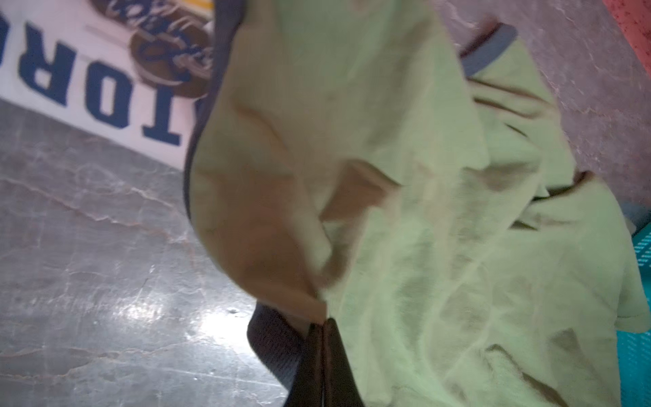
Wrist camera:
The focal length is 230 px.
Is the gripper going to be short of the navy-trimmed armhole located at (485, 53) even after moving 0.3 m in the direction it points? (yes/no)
no
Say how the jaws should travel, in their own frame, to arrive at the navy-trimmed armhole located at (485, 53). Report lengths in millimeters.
right: 151 mm / up: 108 mm / forward: 180 mm
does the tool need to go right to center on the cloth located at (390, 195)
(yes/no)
yes
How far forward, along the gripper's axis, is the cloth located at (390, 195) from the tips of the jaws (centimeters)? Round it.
approximately 9 cm
